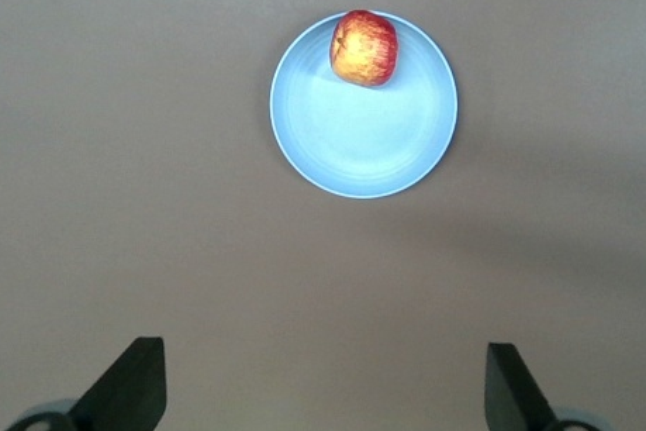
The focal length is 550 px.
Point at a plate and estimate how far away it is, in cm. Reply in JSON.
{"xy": [370, 134], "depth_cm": 61.1}
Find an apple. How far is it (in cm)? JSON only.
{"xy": [365, 48], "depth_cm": 53.2}
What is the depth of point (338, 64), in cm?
54.7
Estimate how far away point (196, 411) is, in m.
0.70
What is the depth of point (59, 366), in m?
0.70
